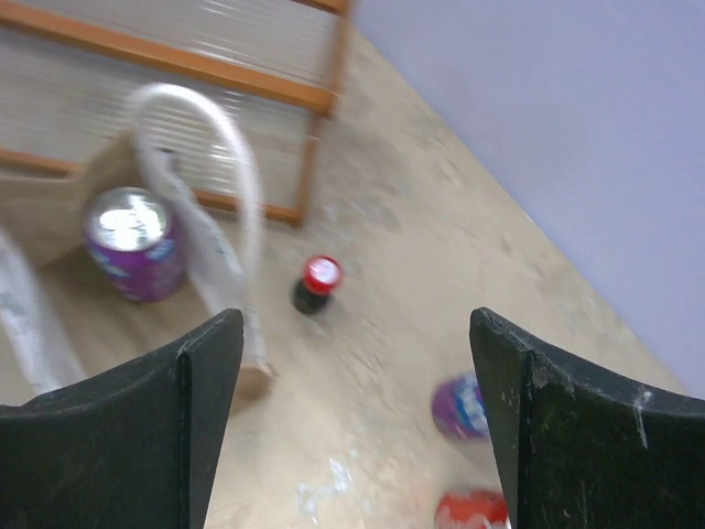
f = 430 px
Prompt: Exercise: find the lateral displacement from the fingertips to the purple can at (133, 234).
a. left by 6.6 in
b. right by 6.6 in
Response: a

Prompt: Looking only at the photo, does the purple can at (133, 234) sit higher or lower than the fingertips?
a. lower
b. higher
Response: b

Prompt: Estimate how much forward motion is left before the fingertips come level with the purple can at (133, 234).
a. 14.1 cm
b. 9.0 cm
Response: a

